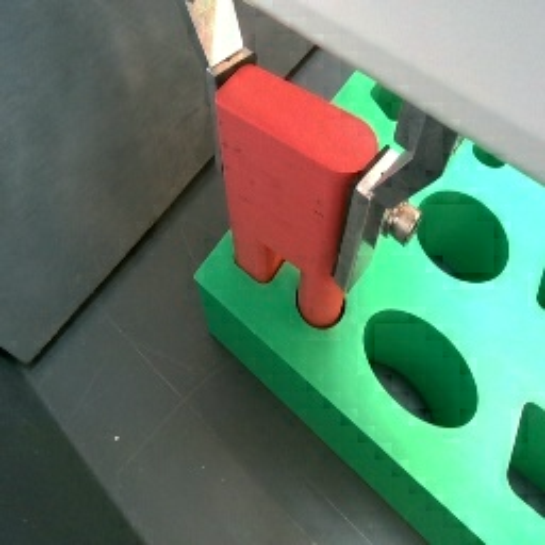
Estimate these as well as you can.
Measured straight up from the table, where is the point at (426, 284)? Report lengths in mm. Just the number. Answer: 50
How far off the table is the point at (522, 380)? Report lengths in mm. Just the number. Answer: 49
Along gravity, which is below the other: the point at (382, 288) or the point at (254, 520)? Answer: point at (254, 520)
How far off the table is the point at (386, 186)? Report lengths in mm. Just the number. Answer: 132
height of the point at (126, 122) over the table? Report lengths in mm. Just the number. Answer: 52
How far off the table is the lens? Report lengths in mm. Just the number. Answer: 205
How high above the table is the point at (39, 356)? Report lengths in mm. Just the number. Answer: 0
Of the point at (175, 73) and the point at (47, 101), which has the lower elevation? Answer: point at (175, 73)
